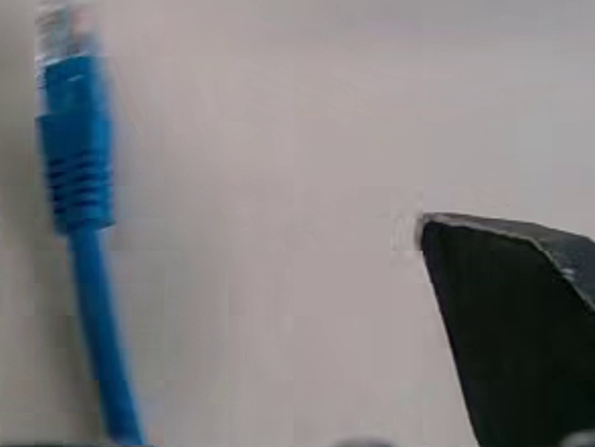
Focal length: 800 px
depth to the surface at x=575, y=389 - 7.5 cm
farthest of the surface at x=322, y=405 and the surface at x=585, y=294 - The surface at x=322, y=405
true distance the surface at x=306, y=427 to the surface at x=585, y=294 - 6.1 cm
